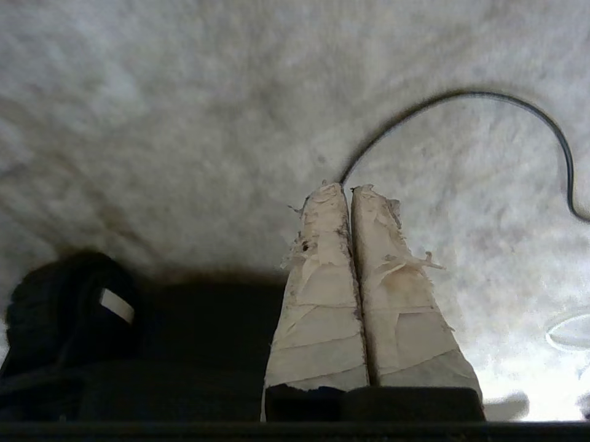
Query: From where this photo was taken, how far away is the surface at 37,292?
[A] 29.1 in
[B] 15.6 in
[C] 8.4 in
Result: B
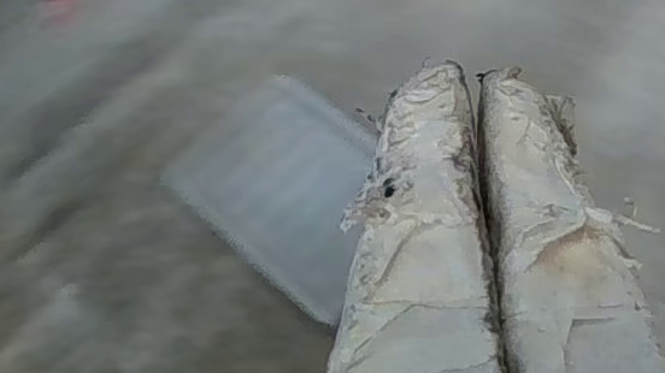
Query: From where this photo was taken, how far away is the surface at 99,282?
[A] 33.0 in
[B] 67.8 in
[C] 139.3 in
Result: A
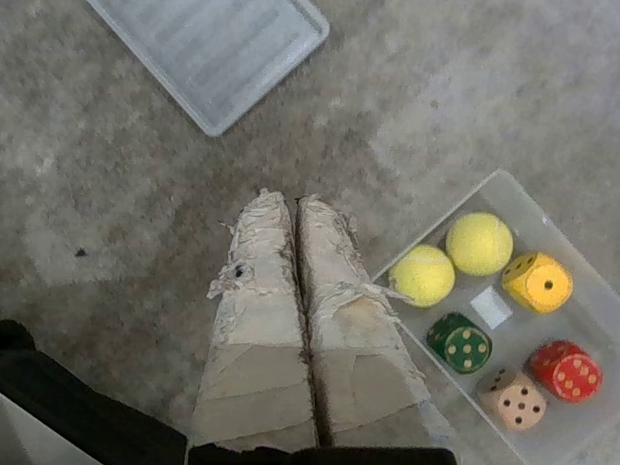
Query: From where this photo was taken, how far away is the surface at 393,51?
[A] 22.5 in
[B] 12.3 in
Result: A
